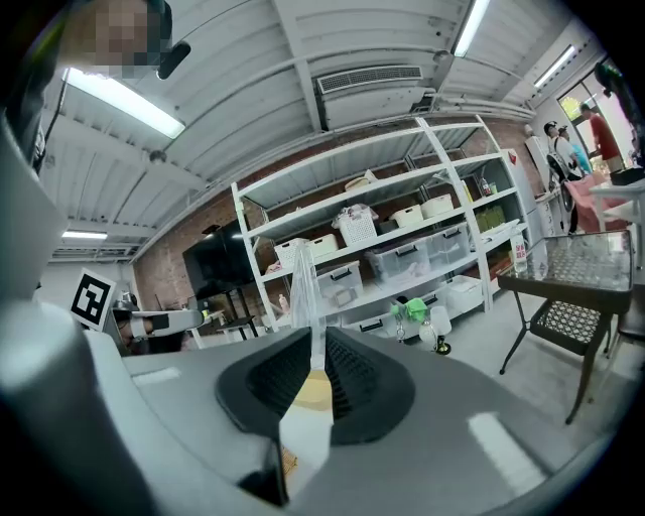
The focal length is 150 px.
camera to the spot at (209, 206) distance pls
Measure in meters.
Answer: Maybe 2.166 meters.
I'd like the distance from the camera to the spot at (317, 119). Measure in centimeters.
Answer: Roughly 159.4 centimeters.
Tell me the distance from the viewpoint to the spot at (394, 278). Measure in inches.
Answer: Close to 46.1 inches.
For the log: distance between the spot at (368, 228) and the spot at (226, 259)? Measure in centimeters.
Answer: The distance is about 151.0 centimeters.
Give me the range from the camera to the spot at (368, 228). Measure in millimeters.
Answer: About 1159 millimeters.
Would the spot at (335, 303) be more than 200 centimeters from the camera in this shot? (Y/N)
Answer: N.
